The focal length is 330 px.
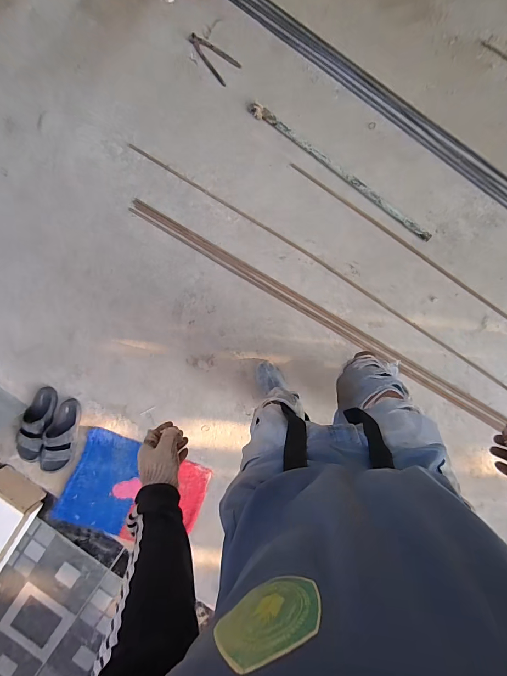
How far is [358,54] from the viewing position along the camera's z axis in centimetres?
146.5

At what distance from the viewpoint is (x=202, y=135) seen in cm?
144.6

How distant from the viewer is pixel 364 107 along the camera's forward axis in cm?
138.2

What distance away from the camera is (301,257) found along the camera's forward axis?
1430mm

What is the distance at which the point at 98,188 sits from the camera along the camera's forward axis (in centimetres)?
154.5

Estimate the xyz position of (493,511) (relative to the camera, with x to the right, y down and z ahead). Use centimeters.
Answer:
(103.3, 74.5, 142.7)

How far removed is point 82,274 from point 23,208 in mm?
453

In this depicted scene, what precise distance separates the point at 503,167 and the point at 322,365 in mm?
1139

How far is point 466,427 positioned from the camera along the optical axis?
1.437 meters

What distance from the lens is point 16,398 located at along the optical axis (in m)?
1.657

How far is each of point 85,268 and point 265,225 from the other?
0.876 metres

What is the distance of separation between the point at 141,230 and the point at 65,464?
3.748 feet

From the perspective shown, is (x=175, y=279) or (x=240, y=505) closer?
(x=240, y=505)

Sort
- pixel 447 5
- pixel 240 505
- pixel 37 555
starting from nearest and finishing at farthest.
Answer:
pixel 240 505
pixel 447 5
pixel 37 555

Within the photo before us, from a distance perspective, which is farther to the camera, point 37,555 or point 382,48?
point 37,555

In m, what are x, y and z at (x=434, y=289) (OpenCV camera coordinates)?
(0.755, -0.202, 1.381)

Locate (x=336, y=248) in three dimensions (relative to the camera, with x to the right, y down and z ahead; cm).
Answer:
(35.4, -38.0, 141.2)

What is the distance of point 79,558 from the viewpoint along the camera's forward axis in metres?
1.560

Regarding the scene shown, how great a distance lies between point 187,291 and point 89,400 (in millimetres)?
718

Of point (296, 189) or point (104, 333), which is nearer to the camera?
point (296, 189)

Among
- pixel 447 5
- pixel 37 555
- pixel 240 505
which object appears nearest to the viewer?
pixel 240 505

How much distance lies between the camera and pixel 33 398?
5.461 feet

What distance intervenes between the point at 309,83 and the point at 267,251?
715mm
